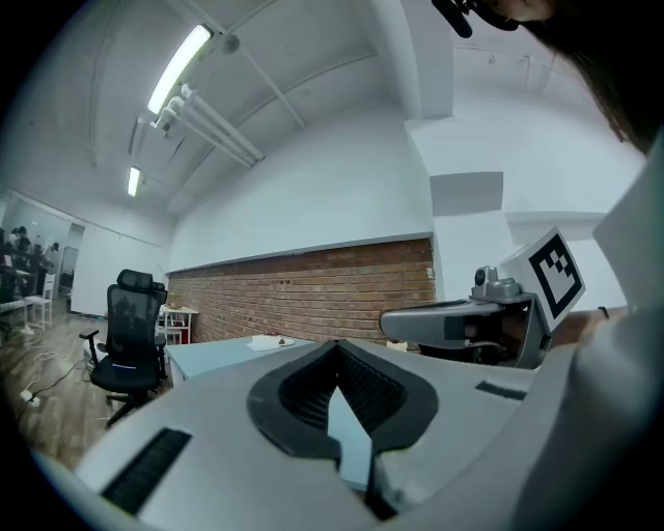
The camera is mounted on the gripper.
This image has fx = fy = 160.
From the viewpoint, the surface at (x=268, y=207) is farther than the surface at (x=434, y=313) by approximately 1.3m.
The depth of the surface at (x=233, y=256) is 1.5m.
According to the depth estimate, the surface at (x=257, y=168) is 1.7m from the camera.
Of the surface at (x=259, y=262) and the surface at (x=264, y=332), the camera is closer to the surface at (x=264, y=332).
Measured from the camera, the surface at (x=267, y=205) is 1.4m away.
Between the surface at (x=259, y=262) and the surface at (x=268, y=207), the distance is 0.5m.
